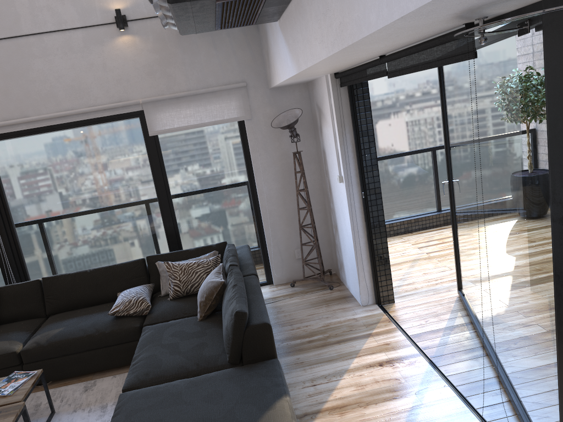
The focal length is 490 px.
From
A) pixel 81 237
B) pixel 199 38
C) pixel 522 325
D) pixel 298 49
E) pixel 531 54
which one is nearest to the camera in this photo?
pixel 531 54

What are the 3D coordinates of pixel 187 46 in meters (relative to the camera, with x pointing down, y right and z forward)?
(-1.66, -0.91, 4.70)

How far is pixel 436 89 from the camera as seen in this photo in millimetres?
39215

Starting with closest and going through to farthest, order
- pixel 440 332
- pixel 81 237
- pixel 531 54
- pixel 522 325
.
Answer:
1. pixel 531 54
2. pixel 522 325
3. pixel 440 332
4. pixel 81 237

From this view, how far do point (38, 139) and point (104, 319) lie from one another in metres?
1.97

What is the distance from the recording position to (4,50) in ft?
14.8

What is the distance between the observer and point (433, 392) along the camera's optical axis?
3016 millimetres

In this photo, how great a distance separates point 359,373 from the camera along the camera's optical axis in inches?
132

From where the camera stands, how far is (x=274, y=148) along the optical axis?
16.5ft

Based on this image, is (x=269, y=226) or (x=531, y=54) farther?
(x=269, y=226)

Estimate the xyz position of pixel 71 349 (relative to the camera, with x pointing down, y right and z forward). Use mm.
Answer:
(1046, -1675, 3882)

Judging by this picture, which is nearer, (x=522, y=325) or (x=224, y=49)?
(x=522, y=325)

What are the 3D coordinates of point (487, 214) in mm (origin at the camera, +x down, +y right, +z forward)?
(-27, 1231, 2906)

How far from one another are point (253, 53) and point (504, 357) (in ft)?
11.4

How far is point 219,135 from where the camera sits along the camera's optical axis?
4993 millimetres

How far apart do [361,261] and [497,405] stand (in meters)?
1.73

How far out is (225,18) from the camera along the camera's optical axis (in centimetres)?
313

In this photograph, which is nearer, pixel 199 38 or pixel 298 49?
pixel 298 49

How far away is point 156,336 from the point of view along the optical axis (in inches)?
141

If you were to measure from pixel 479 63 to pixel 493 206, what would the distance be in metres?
0.79

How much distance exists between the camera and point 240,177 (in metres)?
5.11

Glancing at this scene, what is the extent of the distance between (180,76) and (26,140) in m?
1.62

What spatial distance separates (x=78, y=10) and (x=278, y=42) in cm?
210
